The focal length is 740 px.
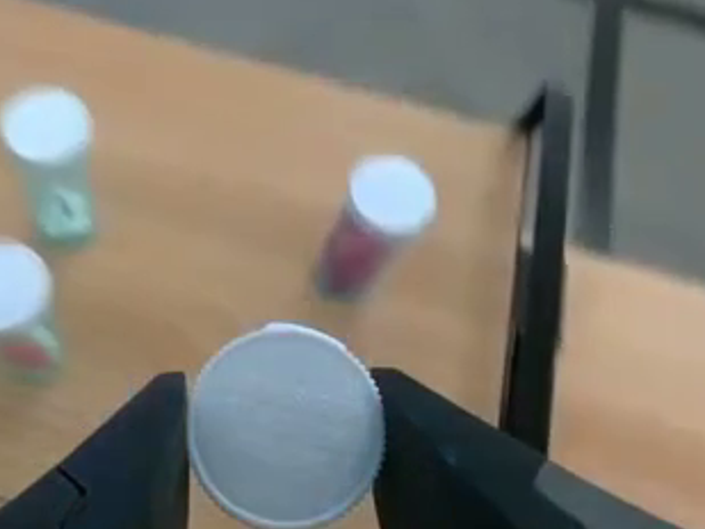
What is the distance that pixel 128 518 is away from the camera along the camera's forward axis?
0.061 m

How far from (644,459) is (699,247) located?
1275 mm

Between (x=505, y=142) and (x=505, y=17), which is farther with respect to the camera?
(x=505, y=17)

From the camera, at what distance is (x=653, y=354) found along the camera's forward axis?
1.575 feet

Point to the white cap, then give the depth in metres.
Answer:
(286, 436), 0.096 metres

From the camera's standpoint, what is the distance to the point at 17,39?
29.2cm

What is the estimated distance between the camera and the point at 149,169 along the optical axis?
11.11 inches

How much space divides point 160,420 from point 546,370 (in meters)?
0.180

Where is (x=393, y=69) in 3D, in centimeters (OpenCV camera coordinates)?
(8.0, -41.9, 163.7)

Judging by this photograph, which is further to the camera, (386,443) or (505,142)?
(505,142)

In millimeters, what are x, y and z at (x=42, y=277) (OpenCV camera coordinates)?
(-84, 3, 189)

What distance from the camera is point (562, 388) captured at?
446 mm

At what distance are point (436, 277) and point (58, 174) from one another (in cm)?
14.7

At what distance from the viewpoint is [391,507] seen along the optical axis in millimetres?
93

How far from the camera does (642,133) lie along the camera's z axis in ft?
5.609

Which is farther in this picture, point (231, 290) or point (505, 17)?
point (505, 17)

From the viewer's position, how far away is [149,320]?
255 millimetres

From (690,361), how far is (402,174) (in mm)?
326
